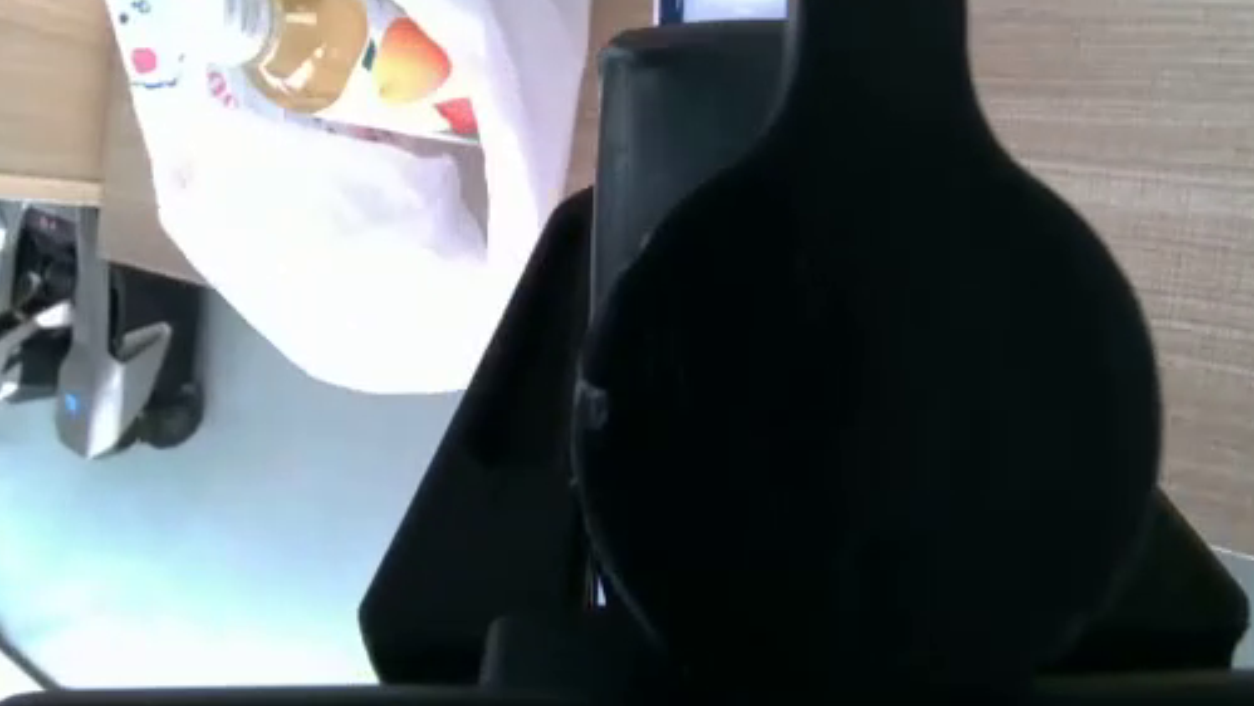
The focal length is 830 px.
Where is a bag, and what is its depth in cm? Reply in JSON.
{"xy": [330, 219], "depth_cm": 40.3}
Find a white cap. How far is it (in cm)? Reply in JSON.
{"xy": [224, 16], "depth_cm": 31.8}
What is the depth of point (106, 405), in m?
1.61
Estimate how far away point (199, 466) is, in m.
1.83
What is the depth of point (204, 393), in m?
1.83
